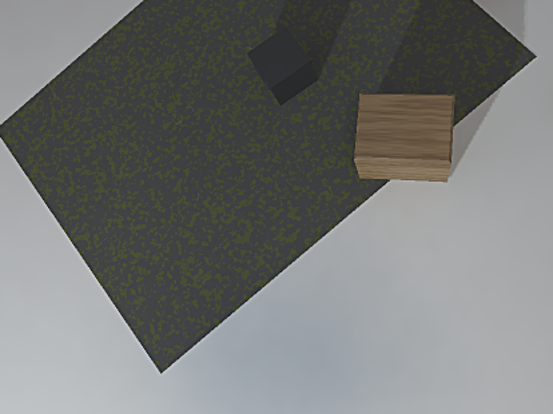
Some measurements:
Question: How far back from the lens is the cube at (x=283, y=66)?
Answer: 13.9 inches

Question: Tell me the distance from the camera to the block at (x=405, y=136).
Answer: 12.5 inches

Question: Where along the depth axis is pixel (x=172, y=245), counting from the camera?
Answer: 14.7 inches

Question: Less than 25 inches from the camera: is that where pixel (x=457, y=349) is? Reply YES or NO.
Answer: YES

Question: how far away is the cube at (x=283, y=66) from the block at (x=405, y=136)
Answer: 3.3 inches

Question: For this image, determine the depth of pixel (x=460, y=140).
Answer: 13.8 inches

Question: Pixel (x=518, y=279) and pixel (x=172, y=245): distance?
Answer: 7.7 inches

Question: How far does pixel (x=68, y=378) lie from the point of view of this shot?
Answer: 14.5 inches

